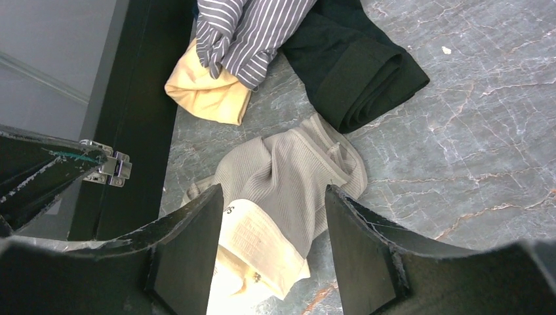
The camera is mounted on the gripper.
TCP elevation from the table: 5.2 inches
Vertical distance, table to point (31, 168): 6.0 inches
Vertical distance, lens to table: 10.9 inches
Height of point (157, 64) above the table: 1.9 inches
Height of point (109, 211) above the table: 2.7 inches
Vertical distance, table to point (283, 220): 2.5 inches
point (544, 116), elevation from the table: 0.0 inches
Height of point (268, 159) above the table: 2.3 inches
